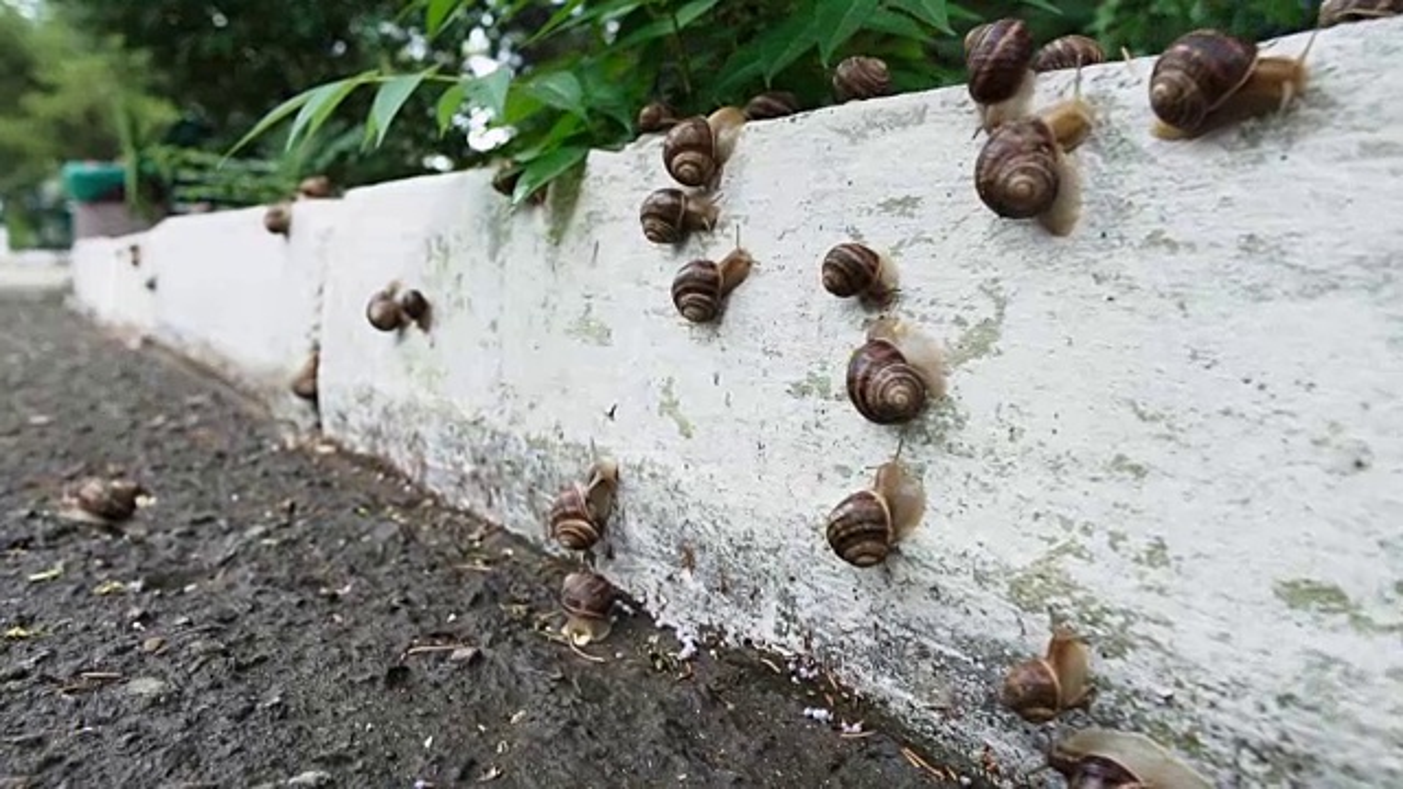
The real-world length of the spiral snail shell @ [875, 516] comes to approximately 37 millimetres.
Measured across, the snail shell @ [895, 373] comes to 33 millimetres.
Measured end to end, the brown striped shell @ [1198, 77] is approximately 31 millimetres.
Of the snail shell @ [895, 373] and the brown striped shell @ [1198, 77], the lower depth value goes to the brown striped shell.
